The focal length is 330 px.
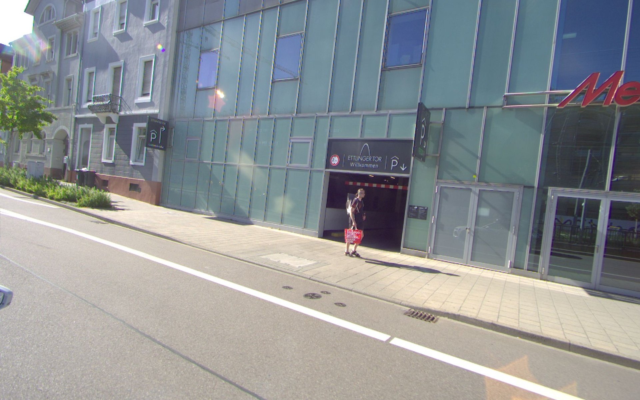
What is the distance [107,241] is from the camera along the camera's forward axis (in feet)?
26.3

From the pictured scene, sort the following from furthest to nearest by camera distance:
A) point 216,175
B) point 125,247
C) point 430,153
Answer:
1. point 216,175
2. point 430,153
3. point 125,247

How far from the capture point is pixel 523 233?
9.15 m

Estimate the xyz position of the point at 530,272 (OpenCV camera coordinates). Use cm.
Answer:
(572, 167, 898)

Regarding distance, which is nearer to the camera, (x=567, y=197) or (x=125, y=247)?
(x=125, y=247)

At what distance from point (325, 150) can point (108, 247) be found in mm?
7742

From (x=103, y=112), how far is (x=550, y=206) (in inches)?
903

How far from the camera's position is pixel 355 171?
11.8 meters

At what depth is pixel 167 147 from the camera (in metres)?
17.7

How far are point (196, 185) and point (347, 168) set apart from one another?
27.6 feet

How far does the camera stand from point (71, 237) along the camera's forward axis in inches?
315

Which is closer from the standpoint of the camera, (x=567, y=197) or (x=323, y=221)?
(x=567, y=197)

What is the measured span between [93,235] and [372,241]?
9602mm

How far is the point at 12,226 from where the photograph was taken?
27.1ft

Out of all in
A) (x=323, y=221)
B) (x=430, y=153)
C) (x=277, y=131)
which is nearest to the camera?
(x=430, y=153)

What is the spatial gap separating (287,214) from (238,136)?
448 centimetres

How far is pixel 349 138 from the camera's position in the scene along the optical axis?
12.0 m

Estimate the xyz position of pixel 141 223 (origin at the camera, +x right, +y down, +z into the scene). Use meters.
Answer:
(-6.23, 0.50, 11.38)

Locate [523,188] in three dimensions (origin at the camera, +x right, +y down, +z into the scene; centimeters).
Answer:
(564, -55, 916)

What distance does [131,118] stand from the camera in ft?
63.4

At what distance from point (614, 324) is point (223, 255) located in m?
8.08

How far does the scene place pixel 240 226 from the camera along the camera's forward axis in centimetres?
1357
